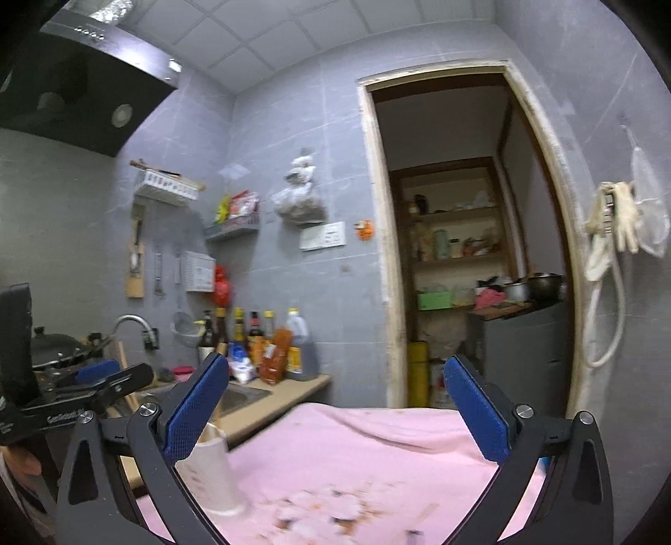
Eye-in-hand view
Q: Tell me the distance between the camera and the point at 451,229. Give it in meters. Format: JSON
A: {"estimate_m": 1.987}
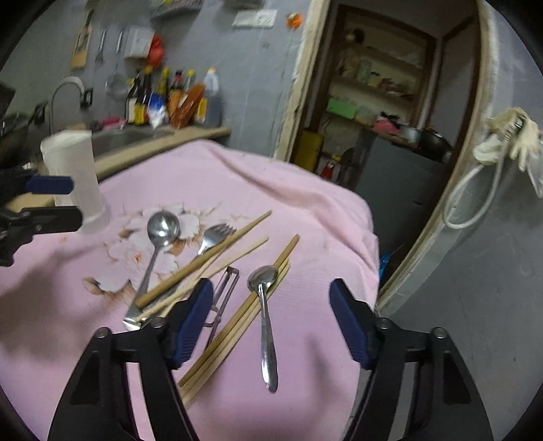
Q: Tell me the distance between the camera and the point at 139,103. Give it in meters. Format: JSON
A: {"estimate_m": 0.623}
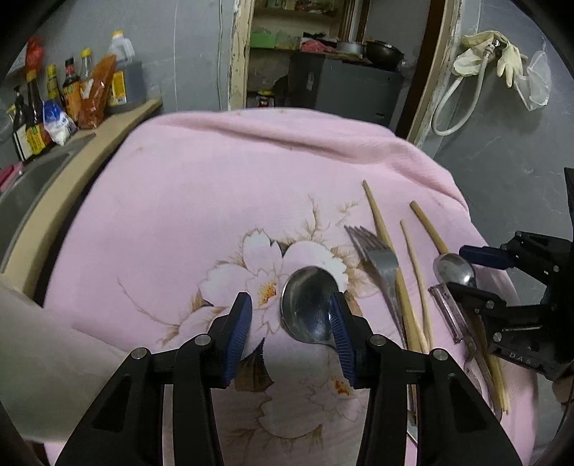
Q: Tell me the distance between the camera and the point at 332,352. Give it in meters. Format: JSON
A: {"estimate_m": 0.116}
